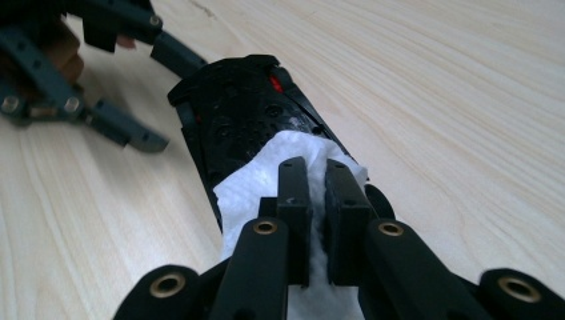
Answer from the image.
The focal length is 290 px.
| the spot at x=253, y=138 range from camera | 138 mm. |
| the spot at x=76, y=31 depth value | 277 mm. |
| estimated depth of the spot at x=297, y=178 | 82 mm. |
| the spot at x=481, y=58 distance to camera | 212 mm. |
| relative depth the spot at x=247, y=36 wrt the spot at x=509, y=159 | 93 mm. |
| measured depth of the spot at x=367, y=23 | 250 mm. |
